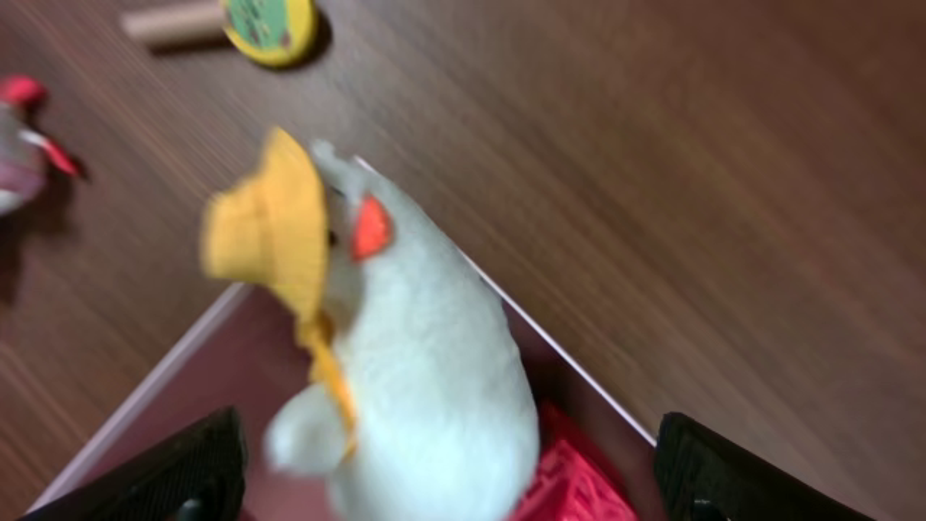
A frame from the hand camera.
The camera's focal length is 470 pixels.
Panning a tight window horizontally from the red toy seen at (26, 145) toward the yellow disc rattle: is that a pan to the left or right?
right
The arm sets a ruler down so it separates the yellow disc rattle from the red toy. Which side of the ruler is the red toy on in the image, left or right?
left
